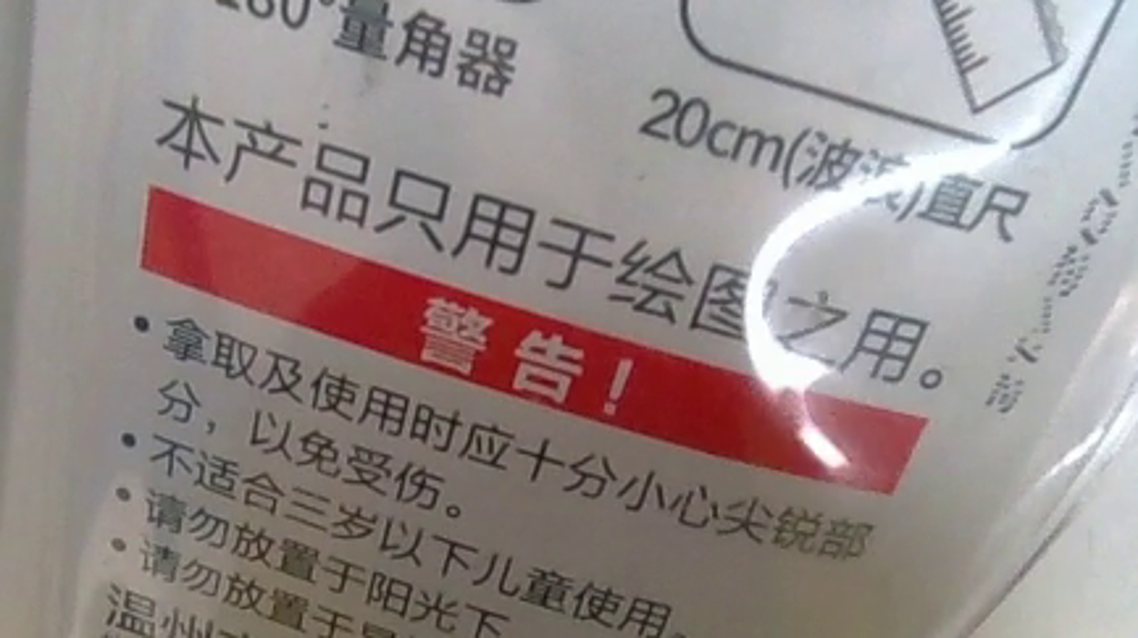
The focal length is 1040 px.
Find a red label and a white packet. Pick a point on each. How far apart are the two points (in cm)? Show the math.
Red label: at (647, 392), depth ≈ 7.2 cm
White packet: at (608, 263), depth ≈ 6.8 cm
Difference across the image ≈ 0.9 cm
Depth difference = 7.2 − 6.8 = 0.4 cm
Distance = √(difference across the image² + depth difference²) = √(0.9² + 0.4²) = 1.0 cm
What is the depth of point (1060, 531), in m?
0.083
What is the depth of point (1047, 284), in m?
0.071
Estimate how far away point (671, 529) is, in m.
0.076
